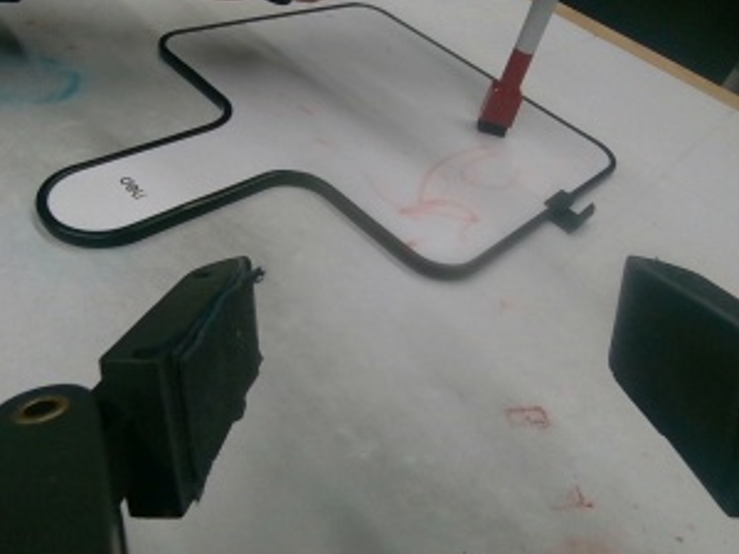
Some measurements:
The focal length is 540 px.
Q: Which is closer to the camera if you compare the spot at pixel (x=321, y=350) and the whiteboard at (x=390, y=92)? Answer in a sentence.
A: Comparing the spot at pixel (x=321, y=350) with the whiteboard at (x=390, y=92), the nearer to the camera is the spot at pixel (x=321, y=350).
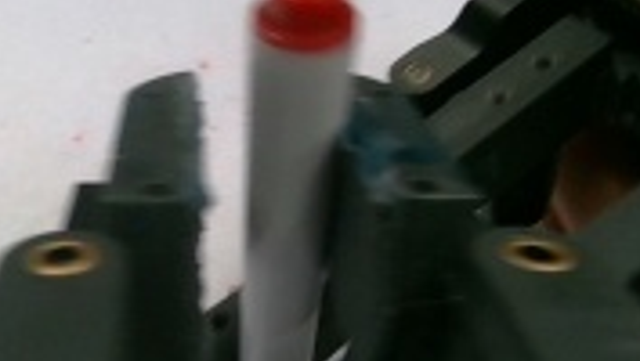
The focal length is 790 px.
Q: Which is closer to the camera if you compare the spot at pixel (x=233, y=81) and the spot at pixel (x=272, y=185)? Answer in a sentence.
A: Comparing the spot at pixel (x=233, y=81) with the spot at pixel (x=272, y=185), the nearer to the camera is the spot at pixel (x=272, y=185).
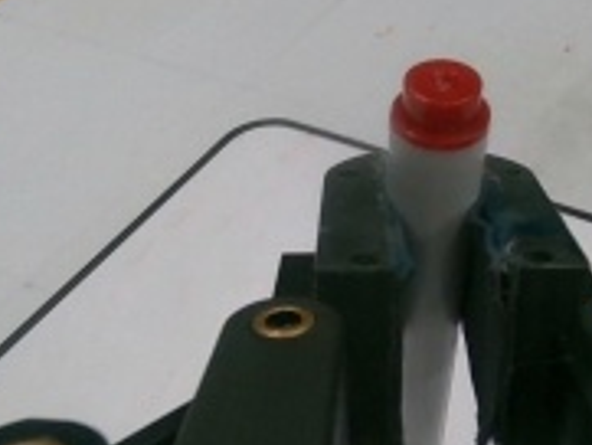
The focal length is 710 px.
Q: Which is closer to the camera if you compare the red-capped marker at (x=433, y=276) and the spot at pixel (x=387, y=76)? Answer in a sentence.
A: Comparing the red-capped marker at (x=433, y=276) with the spot at pixel (x=387, y=76), the nearer to the camera is the red-capped marker at (x=433, y=276).
